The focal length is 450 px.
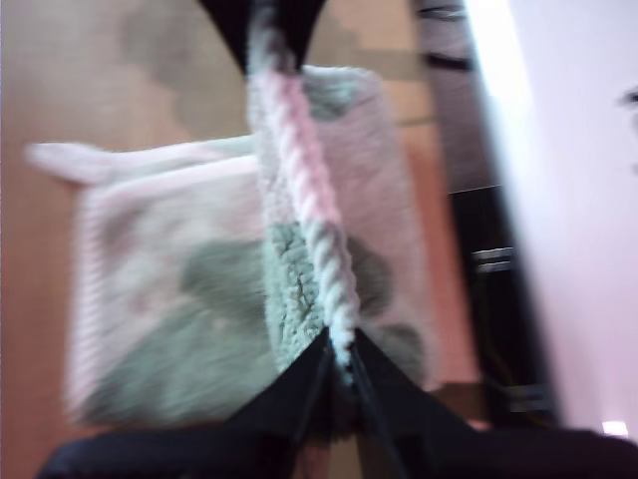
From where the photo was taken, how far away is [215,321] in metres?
0.224

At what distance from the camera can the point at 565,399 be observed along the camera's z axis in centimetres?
19.6

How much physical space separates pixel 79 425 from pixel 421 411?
0.208 m

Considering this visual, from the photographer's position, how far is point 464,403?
20.2 cm

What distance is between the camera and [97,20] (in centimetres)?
27.7

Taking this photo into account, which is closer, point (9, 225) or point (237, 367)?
point (237, 367)

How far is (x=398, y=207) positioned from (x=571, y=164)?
0.084m

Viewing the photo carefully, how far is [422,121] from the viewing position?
234 mm

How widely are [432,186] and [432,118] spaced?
37 mm

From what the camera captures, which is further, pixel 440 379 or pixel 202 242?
pixel 202 242

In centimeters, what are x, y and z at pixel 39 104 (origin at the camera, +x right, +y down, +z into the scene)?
(-17.1, -8.4, 27.0)

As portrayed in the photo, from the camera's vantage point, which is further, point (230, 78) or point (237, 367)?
point (230, 78)

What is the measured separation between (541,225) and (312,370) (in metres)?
0.156

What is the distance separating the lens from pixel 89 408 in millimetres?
221

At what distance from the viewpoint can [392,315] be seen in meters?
0.198

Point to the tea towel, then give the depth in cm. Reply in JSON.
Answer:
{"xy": [300, 200], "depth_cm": 12.7}

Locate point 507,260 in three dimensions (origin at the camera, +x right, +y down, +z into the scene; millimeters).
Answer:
(88, 8, 218)

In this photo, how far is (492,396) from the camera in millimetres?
204
